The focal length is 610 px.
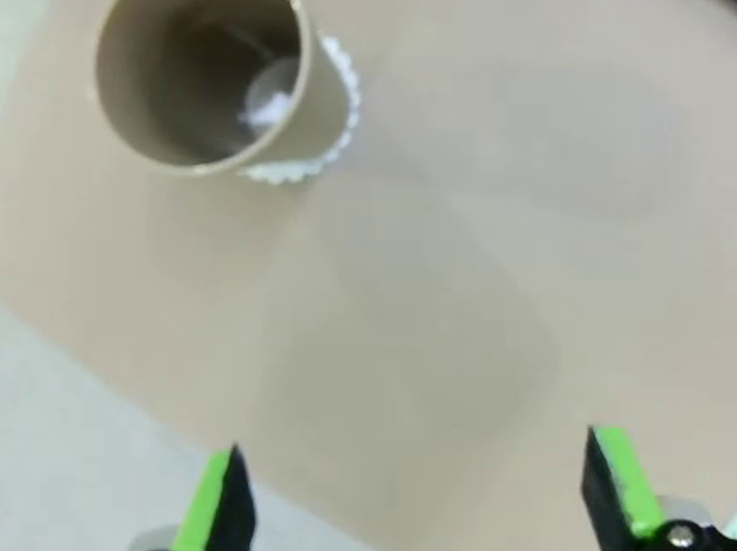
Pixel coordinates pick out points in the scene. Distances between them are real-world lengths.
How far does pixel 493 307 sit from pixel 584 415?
9.2 cm

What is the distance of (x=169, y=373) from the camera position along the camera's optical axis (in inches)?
15.44

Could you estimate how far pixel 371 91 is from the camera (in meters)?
0.350

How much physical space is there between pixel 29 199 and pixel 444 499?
35.2 cm

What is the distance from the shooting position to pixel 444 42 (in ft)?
1.115

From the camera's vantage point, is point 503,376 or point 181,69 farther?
point 503,376

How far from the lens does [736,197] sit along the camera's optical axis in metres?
0.331

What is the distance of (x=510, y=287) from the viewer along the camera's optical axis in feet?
1.170

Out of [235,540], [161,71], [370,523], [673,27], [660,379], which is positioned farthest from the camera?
[370,523]

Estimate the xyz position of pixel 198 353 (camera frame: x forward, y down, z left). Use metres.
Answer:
(0.387, 0.051, 0.111)

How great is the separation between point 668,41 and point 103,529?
108.6cm

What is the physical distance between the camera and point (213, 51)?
294mm

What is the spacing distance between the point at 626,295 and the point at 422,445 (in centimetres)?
15.7

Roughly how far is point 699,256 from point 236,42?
0.299 m

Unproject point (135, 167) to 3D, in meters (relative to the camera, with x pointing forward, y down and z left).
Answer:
(0.375, -0.069, 0.151)

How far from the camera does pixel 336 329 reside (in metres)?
0.373

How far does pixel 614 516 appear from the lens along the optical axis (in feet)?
0.358

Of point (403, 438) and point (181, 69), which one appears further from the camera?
point (403, 438)

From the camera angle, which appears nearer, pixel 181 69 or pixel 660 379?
pixel 181 69

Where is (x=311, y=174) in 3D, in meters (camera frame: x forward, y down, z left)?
(0.361, -0.060, 0.034)

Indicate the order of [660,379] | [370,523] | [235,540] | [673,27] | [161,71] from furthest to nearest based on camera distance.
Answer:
[370,523], [660,379], [673,27], [161,71], [235,540]

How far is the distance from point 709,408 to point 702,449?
1.14 inches

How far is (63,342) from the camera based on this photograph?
40.0 centimetres
